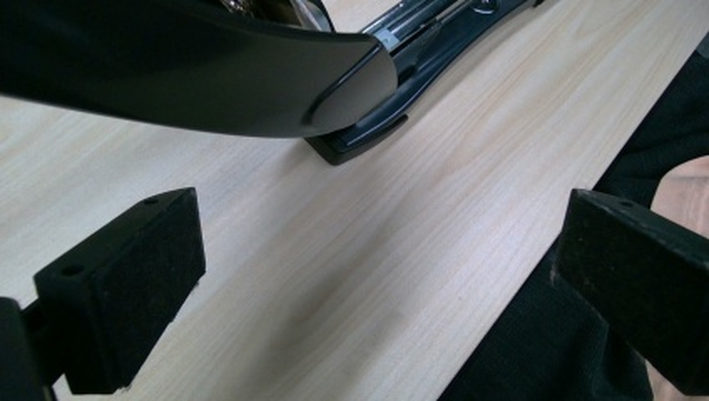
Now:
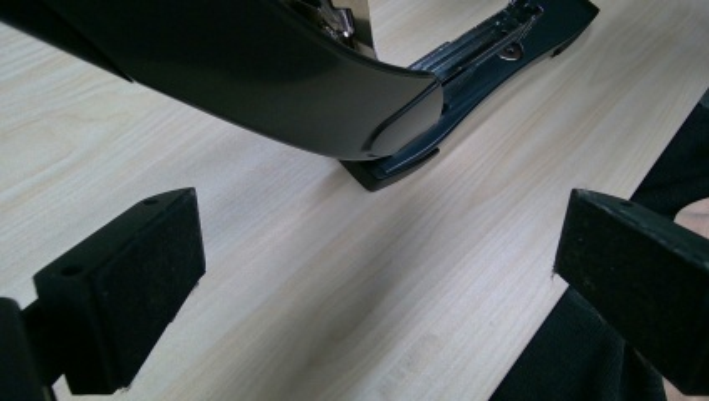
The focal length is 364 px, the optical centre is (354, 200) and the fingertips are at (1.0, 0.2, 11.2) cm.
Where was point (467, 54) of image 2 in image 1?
[434, 8]
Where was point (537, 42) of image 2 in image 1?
out of view
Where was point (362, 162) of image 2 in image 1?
[318, 136]
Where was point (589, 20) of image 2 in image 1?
out of view
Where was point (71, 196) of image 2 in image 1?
[11, 184]
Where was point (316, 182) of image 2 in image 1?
[275, 158]
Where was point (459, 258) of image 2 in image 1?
[427, 232]
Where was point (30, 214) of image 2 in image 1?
out of view
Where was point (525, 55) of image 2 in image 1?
[502, 7]
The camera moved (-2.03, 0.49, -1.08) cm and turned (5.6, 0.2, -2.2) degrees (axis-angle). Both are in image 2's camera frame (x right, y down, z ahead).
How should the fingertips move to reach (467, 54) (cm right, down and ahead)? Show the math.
Same point in image 1: (434, 8)
Lens distortion: small
Without the rotation = (434, 8) rotated by (-5.6, -0.2, 2.2) degrees = (435, 54)
Disparity in x = 435 − 467 = -32 px
Pixels from centre = 435 − 354 = 81 px
Depth = (focal length × move right − pixels from centre × move ahead) / disparity = (364 × (-2.03) − 81 × (-1.08)) / (-32) = (-738.92 − (-87.48)) / (-32) = -651.44 / (-32) = 20.4 cm
Right of the camera = (x − centre x) × depth / focal length = (467 − 354) × 20.4 / 364 = 6.3 cm
Down from the camera = (y − centre y) × depth / focal length = (54 − 200) × 20.4 / 364 = -8.2 cm
From the fingertips = (right, down, depth) − fingertips = (6.3, -8.2, 20.4) − (1.0, 0.2, 11.2) = (5.3, -8.4, 9.2) cm
Is that point where the fingertips would close? no
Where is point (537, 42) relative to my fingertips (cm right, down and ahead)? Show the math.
Same point in image 1: out of view, so can't triangulate
Estimated depth ≈ 24.4 cm
Right of the camera ≈ 12.4 cm
Down from the camera ≈ -10.7 cm
From the fingertips = (right, down, depth) − fingertips = (12.4, -10.7, 24.4) − (1.0, 0.2, 11.2) = (11.4, -10.9, 13.2) cm
Is that point where the fingertips would close? no
